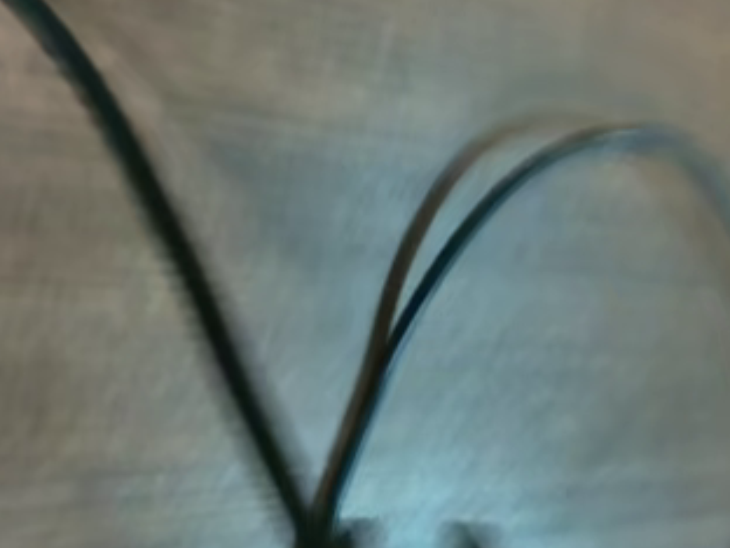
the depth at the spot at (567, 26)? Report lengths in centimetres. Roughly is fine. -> 15 centimetres
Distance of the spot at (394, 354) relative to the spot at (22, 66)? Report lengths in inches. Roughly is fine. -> 3 inches
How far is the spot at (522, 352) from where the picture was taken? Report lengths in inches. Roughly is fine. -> 7 inches
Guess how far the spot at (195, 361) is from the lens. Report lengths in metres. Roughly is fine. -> 0.13 metres
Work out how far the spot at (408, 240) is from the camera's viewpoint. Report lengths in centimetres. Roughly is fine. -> 14 centimetres
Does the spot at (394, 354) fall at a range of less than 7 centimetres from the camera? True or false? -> false
